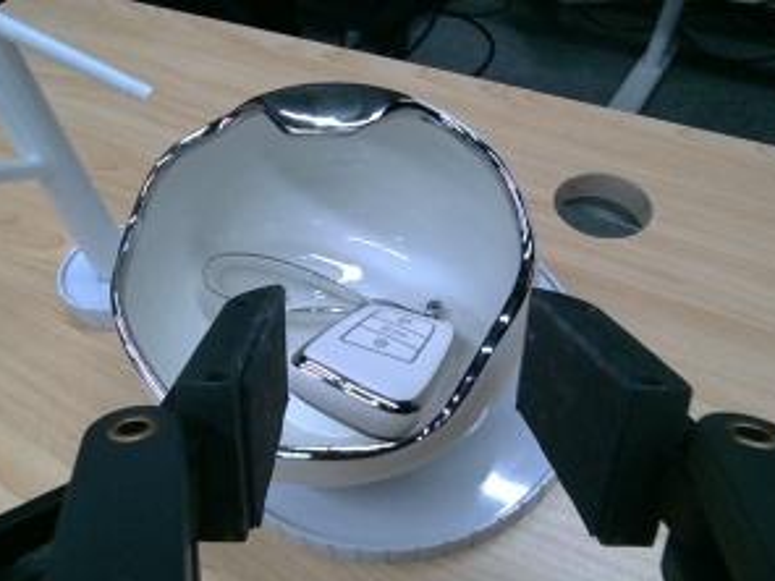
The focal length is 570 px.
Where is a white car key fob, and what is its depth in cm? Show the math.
Pixel: (367, 367)
Edge pixels: (318, 337), (432, 389)
Size in the image = sqrt((432 - 318)^2 + (389 - 337)^2) = 125 px
Actual size ≈ 3.7 cm
Depth = focal length * actual size / size in the image = 570 * 3.7 / 125 = 16.9 cm
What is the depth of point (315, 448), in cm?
15.8
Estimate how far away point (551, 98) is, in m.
0.36
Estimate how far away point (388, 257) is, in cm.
22.7
